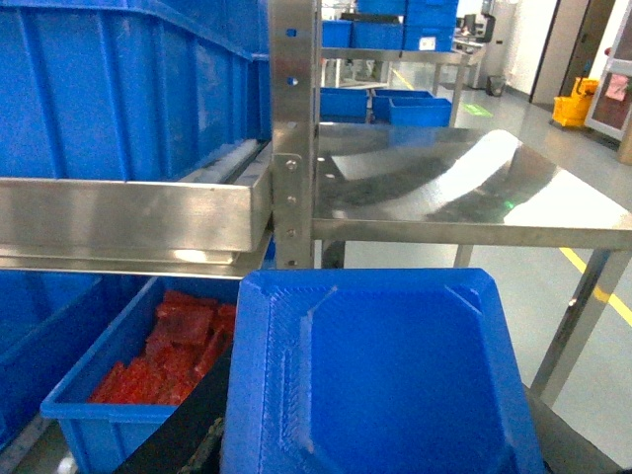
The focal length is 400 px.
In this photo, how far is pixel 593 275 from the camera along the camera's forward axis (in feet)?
2.30

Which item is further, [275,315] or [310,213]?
[310,213]

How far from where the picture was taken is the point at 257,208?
42.0 cm

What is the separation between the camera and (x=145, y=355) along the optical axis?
89.9cm

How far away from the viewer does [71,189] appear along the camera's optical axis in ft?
1.23

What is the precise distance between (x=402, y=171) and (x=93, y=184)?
0.61m

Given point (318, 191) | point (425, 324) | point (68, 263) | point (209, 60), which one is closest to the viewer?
point (425, 324)

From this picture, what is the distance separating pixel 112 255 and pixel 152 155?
116 millimetres

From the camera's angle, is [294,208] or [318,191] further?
[318,191]

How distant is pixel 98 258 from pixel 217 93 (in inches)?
12.22

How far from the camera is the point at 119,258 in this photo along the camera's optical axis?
41.8 centimetres

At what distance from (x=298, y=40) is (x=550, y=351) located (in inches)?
30.02

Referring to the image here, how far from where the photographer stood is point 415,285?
66 mm

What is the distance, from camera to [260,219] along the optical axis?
437 mm

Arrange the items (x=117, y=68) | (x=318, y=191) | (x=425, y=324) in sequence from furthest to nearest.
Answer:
(x=318, y=191), (x=117, y=68), (x=425, y=324)

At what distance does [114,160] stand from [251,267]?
0.17 metres

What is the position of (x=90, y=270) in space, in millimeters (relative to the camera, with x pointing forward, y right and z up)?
(416, -245, -24)

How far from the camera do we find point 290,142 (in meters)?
0.49

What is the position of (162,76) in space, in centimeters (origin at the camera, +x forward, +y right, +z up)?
(37.6, -15.3, 16.2)

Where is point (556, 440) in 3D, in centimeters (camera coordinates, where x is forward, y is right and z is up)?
(6.2, 3.6, -3.0)

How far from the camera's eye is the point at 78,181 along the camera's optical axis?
37.3 centimetres

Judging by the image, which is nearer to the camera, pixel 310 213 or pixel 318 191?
pixel 310 213

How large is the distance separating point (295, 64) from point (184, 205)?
20.5 cm
